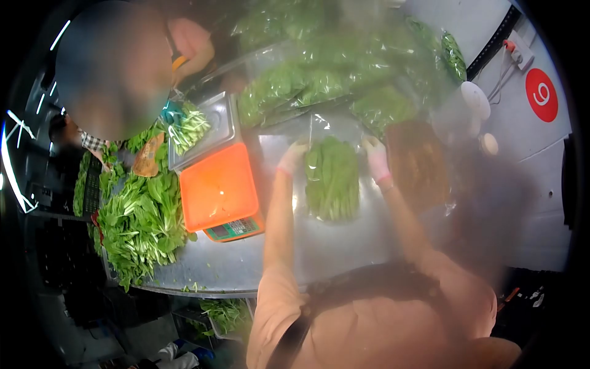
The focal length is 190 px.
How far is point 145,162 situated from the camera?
2.546ft

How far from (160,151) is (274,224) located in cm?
63.8

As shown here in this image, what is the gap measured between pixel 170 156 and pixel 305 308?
718mm

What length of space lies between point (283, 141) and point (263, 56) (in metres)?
0.446

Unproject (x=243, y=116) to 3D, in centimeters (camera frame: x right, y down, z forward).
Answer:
(-16.3, -23.8, 65.7)

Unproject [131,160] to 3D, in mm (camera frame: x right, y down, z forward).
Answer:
(-1022, -140, 921)

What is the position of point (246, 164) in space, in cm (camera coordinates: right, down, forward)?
(-12.2, -5.2, 55.3)

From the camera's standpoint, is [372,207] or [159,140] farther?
[159,140]

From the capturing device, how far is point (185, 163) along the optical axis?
643mm

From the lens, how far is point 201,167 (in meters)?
0.603

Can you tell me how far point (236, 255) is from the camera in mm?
630

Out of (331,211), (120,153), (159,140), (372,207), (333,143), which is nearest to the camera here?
(333,143)

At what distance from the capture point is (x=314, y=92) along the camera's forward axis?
0.522 metres

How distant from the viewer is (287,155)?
0.509m

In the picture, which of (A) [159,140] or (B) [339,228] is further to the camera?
(A) [159,140]

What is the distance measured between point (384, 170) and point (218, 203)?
19.15 inches

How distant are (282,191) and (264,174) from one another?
21.8 cm

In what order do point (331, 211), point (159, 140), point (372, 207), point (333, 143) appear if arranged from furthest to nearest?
point (159, 140) → point (372, 207) → point (331, 211) → point (333, 143)

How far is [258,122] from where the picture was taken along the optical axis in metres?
0.645

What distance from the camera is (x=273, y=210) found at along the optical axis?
46.4cm

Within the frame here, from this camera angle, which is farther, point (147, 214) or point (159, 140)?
point (159, 140)

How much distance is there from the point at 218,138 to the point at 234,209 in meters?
0.267

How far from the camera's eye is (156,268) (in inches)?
27.25
